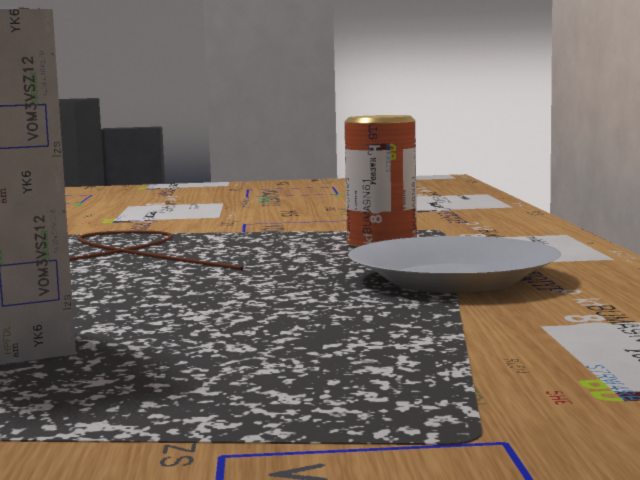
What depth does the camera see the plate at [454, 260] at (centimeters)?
84.1 cm or so.
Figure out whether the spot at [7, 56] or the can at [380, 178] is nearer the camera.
The nearer one is the spot at [7, 56].
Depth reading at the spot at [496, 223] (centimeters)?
I'd estimate 108.3 cm.
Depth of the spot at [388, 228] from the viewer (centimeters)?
Estimated at 92.2 cm.
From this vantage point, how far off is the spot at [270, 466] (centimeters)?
About 42.5 cm.
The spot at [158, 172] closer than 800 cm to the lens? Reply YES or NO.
YES.
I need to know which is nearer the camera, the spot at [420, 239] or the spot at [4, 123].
Should be the spot at [4, 123].
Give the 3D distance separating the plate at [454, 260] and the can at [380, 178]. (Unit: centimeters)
My estimate is 11.8 cm.
